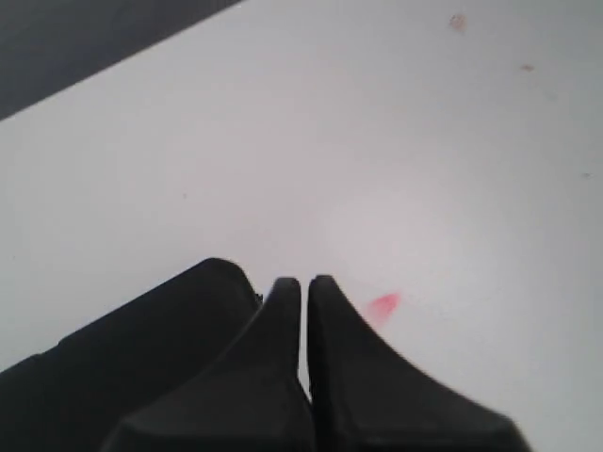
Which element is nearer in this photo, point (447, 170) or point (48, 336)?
point (48, 336)

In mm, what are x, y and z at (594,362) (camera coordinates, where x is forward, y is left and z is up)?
(285, -180, -96)

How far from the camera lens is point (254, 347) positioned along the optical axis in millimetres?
81

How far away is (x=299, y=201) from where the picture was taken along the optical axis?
34.4cm

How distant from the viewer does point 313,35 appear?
415mm

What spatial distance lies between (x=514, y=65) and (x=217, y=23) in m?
0.263

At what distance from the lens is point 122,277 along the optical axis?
0.323 m

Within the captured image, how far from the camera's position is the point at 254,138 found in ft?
1.213

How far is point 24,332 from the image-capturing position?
12.19 inches

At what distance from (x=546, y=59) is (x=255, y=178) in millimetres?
261

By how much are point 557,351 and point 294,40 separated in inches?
12.35

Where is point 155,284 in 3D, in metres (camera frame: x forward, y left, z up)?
(0.320, 0.099, -0.055)

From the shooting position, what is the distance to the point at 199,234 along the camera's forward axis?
0.334 m

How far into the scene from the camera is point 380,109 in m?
0.377

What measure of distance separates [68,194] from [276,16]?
237mm

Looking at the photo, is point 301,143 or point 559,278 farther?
point 301,143

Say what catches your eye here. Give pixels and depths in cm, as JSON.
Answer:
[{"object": "table", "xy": [377, 141], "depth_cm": 36.4}, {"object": "case", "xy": [142, 349], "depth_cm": 29.9}]

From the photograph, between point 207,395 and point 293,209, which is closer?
point 207,395
